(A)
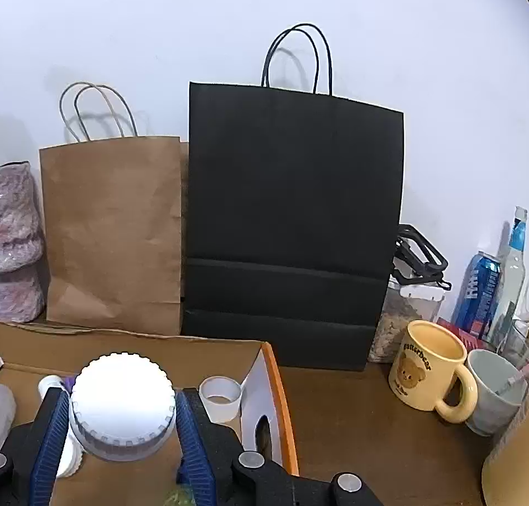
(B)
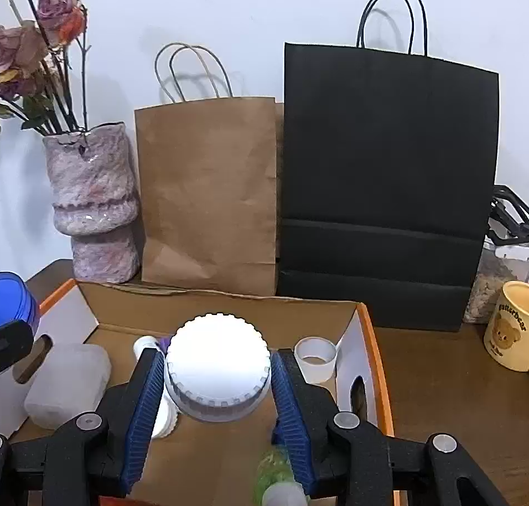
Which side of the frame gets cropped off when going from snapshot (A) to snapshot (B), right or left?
right

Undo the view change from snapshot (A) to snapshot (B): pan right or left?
right

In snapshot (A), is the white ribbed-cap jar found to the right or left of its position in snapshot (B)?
left

